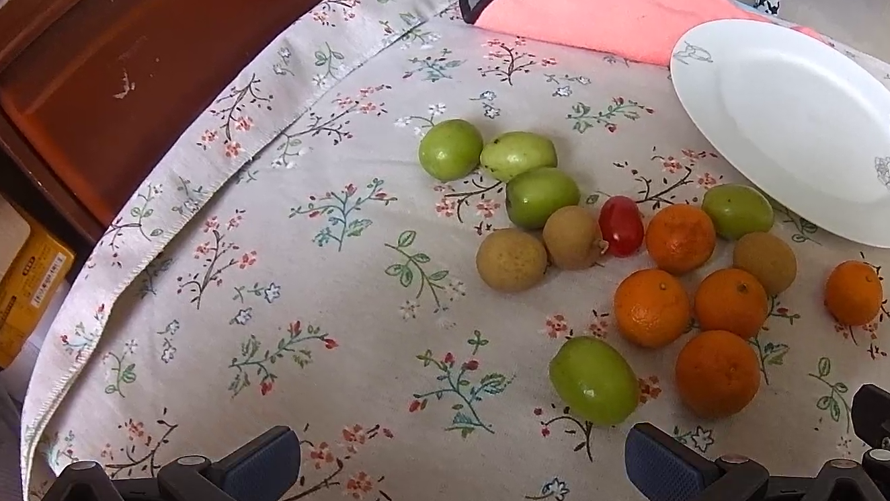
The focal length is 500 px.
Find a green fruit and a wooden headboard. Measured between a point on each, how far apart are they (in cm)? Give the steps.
Green fruit: at (591, 376), depth ~ 17.4 cm
Wooden headboard: at (84, 72), depth ~ 19.8 cm
Offset across the image ~ 30.2 cm
Depth offset = 19.8 - 17.4 = 2.4 cm
Total distance = sqrt(offset across the image**2 + depth offset**2) = sqrt(30.2**2 + 2.4**2) = 30.3 cm
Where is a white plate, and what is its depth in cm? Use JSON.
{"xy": [812, 130], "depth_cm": 24.8}
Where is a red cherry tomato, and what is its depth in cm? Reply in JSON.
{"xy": [622, 221], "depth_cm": 21.3}
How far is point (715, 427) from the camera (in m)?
0.18
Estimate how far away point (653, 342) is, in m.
0.19
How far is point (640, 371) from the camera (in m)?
0.20
